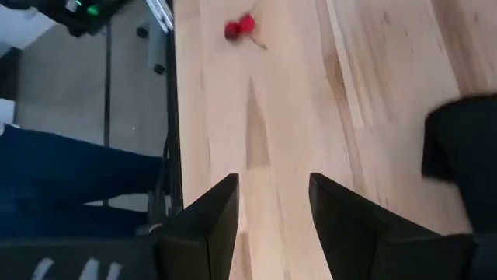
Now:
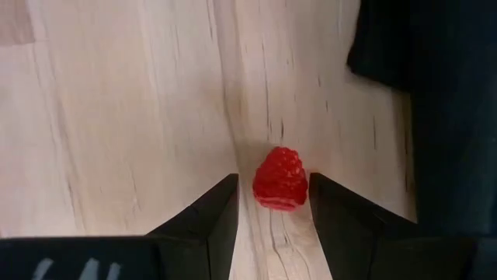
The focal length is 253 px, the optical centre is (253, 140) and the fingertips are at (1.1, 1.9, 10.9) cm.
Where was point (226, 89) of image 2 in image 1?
[355, 182]
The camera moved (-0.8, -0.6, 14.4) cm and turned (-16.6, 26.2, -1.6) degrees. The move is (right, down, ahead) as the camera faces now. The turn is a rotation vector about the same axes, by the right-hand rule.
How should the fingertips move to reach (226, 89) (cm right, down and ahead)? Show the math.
Match in image 1: (355, 182)
Lens distortion: small, but the point shifts too little to triangulate reliably
Estimated depth: about 11.5 cm
Right of the camera = (x - centre x) * depth / focal length = (226 - 253) * 11.5 / 253 = -1.2 cm
Down from the camera = (y - centre y) * depth / focal length = (89 - 140) * 11.5 / 253 = -2.3 cm
From the fingertips = (right, down, depth) - fingertips = (-1.2, -2.3, 11.5) - (1.1, 1.9, 10.9) = (-2.3, -4.2, 0.6) cm
If I closed now, would that point be between the fingertips? no
